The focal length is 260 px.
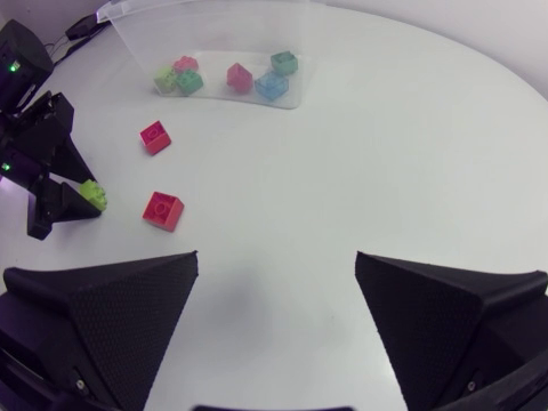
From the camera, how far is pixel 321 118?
30.4cm

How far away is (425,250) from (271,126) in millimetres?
224

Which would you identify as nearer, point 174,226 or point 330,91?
point 174,226

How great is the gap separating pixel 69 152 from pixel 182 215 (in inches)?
6.43

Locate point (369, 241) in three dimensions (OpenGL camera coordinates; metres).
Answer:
(0.090, -0.035, -0.232)

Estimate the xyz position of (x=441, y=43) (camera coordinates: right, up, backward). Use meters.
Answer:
(0.353, 0.336, -0.383)

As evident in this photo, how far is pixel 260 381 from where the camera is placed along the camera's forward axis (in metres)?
0.19

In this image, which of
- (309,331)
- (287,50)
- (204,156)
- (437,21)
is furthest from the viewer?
(437,21)

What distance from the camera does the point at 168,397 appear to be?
0.592 feet

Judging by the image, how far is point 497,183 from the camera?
0.790ft

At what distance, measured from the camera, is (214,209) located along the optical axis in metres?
0.26

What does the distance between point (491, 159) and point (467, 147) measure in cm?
4.3

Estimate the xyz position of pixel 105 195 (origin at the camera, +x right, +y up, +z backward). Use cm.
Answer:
(-21.8, 1.0, -28.5)

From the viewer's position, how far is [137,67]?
42.0cm

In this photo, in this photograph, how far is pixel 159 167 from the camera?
0.29 m

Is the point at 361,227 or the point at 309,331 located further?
the point at 361,227

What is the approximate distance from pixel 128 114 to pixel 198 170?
0.19m

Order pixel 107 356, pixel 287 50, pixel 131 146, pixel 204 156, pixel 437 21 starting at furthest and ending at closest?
pixel 437 21
pixel 131 146
pixel 204 156
pixel 287 50
pixel 107 356

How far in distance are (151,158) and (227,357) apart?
249 mm

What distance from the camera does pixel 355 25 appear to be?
41.6 centimetres

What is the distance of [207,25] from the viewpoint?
212mm

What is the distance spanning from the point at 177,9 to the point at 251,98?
0.15 m

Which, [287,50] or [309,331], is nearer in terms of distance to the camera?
[309,331]
